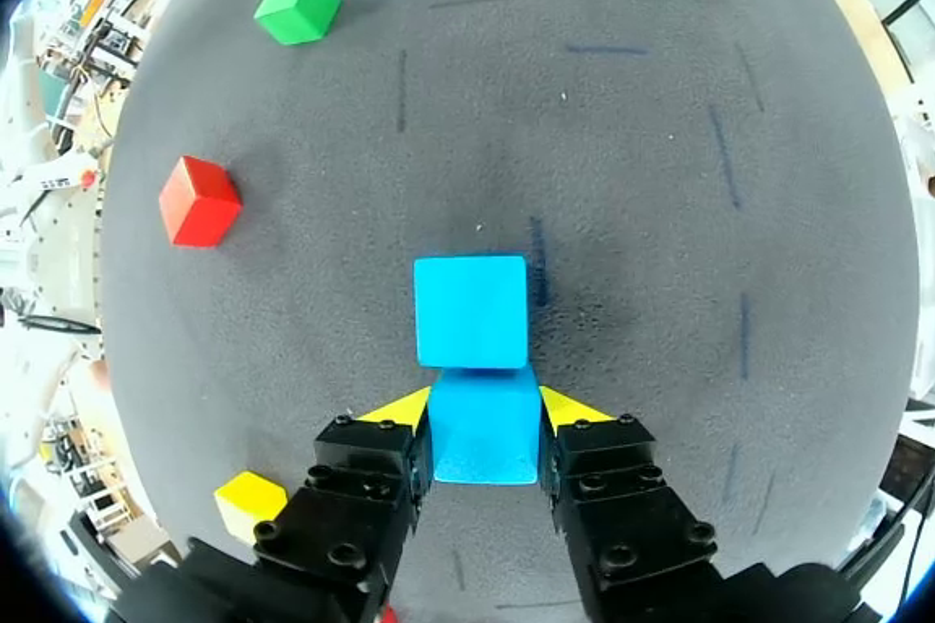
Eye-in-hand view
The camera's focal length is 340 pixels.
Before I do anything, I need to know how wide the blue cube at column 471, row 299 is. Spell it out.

three centimetres

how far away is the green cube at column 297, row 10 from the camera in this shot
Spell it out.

ten centimetres

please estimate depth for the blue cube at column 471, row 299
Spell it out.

nine centimetres

